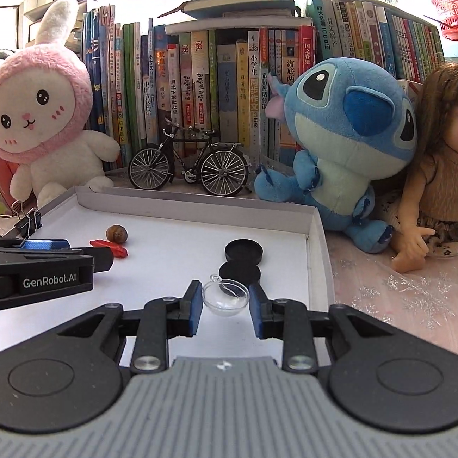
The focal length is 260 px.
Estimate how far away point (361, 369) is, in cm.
4.9
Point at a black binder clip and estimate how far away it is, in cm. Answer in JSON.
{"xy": [29, 223], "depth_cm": 22.9}
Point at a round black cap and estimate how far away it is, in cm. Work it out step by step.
Location: (246, 250)
Endpoints: (225, 248), (262, 253)
Span in the image = sqrt((262 - 225)^2 + (253 - 248)^2) = 37 px
Real span ≈ 3.3 cm
Depth = focal length * real span / span in the image = 260 * 3.3 / 37 = 23.2 cm
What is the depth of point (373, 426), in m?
0.033
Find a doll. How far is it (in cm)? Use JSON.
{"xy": [442, 210], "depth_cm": 22.0}
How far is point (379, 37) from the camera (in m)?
0.264
